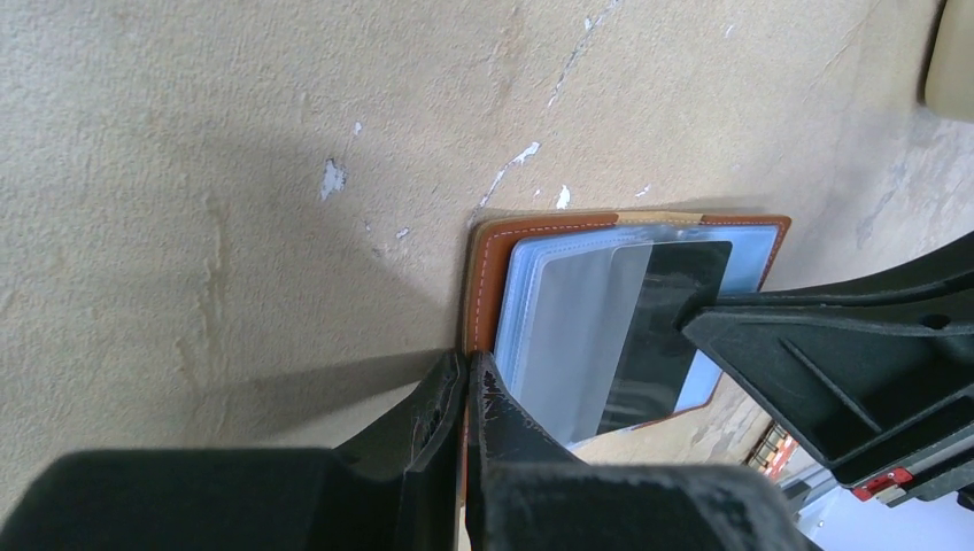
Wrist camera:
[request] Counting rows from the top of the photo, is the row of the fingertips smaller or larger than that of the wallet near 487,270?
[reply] larger
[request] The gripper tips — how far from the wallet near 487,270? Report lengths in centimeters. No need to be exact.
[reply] 3 centimeters
